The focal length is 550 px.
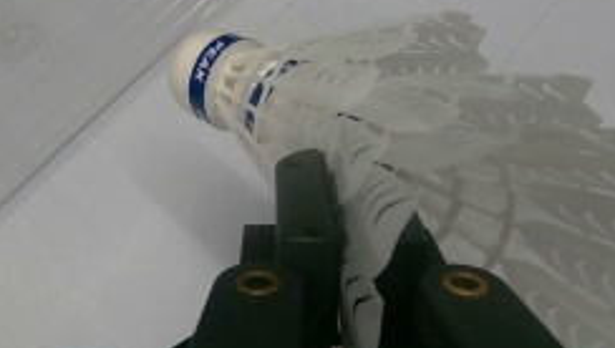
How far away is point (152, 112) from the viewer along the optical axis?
22.2cm

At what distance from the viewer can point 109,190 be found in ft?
0.678

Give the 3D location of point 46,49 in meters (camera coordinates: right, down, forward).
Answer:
(-0.121, -0.058, 0.250)

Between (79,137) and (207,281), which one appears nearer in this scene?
(207,281)

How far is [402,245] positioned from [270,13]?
0.176m

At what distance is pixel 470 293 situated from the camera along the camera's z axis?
0.072 meters

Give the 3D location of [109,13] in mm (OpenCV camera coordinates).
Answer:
(-93, -75, 254)

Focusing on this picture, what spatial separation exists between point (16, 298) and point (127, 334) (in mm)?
47

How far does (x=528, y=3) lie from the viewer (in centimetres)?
21.5

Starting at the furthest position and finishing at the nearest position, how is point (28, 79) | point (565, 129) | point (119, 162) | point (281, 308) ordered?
point (28, 79) → point (119, 162) → point (565, 129) → point (281, 308)

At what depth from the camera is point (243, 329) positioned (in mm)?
64

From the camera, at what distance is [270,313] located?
0.067 m

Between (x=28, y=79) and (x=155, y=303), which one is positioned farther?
(x=28, y=79)

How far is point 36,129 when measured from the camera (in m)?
0.227

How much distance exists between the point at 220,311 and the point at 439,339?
27 mm

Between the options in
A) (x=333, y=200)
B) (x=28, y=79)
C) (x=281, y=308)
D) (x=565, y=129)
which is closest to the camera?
(x=281, y=308)

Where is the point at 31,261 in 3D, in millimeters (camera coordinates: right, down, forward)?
(-102, 32, 197)

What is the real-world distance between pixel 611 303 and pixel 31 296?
0.185m

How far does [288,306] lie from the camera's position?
6.9 cm

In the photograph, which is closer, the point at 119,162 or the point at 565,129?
the point at 565,129

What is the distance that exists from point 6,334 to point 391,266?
0.531 feet

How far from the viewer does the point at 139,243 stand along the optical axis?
0.633 feet
